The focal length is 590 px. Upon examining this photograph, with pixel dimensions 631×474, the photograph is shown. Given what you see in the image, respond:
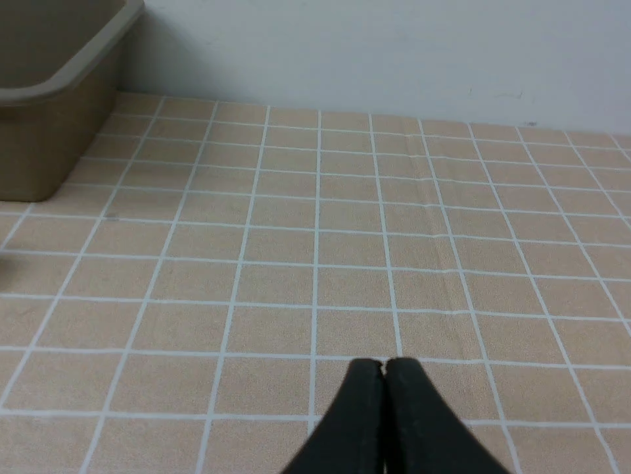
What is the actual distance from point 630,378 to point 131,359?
0.861ft

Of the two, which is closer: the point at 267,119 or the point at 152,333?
the point at 152,333

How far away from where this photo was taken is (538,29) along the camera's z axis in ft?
1.694

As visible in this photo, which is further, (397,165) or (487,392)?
(397,165)

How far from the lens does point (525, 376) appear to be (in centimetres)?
30.8

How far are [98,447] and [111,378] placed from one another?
3.9cm

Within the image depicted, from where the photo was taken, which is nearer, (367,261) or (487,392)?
(487,392)

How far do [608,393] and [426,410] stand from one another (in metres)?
0.257

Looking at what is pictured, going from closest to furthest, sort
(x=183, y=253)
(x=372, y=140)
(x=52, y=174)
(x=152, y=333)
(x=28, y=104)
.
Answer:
(x=152, y=333) → (x=28, y=104) → (x=183, y=253) → (x=52, y=174) → (x=372, y=140)

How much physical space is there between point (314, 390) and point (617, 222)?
28.0 centimetres

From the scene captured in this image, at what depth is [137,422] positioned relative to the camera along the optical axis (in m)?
0.281

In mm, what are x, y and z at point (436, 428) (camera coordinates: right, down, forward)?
(18, 28, 85)

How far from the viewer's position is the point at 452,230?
418 millimetres

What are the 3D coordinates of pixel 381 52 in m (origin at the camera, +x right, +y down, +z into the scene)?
(0.060, -0.167, 0.542)

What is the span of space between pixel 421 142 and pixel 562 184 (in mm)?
126

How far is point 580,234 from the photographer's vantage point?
1.376 ft

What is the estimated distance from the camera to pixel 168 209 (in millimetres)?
424

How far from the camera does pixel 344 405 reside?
0.309 ft

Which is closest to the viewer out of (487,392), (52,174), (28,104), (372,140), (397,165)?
(487,392)

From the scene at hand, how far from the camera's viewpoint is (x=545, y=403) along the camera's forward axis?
29.4cm

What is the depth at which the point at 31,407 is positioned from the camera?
286 mm

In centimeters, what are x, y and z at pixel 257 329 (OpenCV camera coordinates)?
(-3.2, 5.1, 33.2)

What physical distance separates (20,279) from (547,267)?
32.4 centimetres
